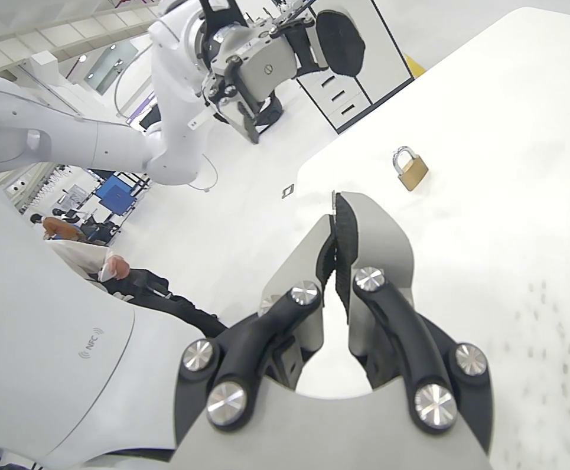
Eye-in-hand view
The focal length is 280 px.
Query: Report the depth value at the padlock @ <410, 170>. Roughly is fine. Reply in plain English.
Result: It's 378 millimetres away.
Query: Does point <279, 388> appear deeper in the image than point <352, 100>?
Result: no
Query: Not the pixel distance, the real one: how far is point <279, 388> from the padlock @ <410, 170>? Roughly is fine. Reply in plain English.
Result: It comes to 384 millimetres.
